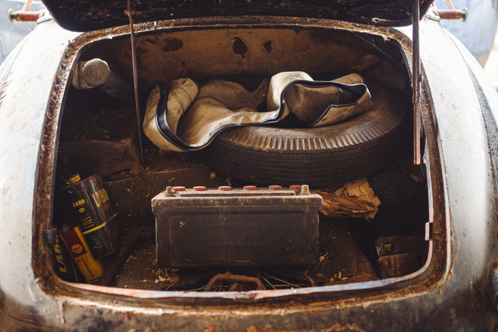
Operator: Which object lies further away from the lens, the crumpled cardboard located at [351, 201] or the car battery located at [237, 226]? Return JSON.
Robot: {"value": "crumpled cardboard"}
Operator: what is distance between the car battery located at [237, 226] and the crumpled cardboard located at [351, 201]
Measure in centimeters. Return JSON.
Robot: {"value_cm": 36.6}
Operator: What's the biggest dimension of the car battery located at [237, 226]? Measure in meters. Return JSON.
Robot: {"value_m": 0.370}
